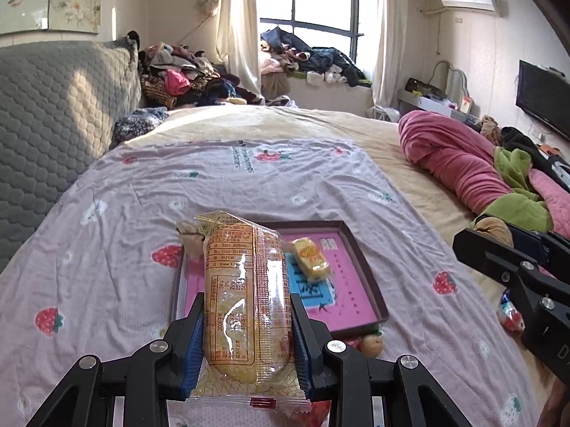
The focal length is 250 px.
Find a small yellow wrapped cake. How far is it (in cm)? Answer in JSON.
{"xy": [310, 259], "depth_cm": 38.9}
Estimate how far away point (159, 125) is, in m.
1.139
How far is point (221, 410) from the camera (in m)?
0.232
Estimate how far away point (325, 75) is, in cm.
223.2
